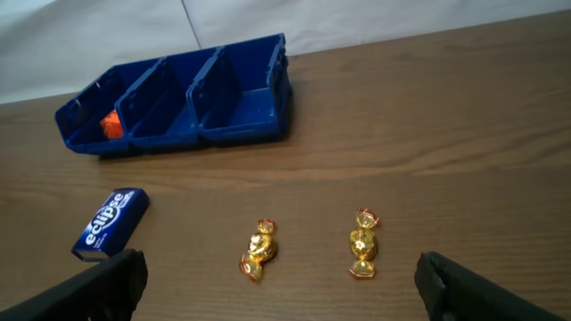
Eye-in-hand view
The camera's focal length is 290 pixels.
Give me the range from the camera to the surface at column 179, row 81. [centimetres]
48 cm.
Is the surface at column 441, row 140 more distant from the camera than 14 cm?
Yes.
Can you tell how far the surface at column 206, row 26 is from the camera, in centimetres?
55 cm.
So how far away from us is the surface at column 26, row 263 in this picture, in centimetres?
30 cm.
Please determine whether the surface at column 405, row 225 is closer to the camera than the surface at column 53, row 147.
Yes.
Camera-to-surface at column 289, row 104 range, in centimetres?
43 cm.
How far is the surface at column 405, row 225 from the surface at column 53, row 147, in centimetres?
56 cm.
